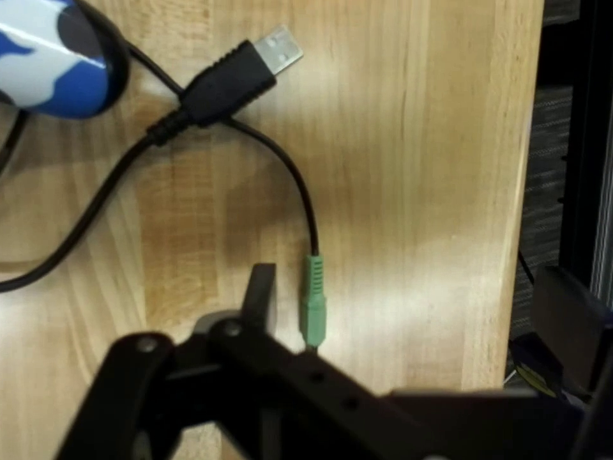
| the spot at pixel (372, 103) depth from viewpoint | 7.0 in. |
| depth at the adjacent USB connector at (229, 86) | 6.0 in. |
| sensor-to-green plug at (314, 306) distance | 7.2 in. |
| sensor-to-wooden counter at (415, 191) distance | 7.5 in. |
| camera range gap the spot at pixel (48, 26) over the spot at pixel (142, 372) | 0.9 in. |
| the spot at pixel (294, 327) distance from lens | 7.5 in. |
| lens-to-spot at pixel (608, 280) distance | 13.4 in. |
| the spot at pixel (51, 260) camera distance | 6.4 in. |
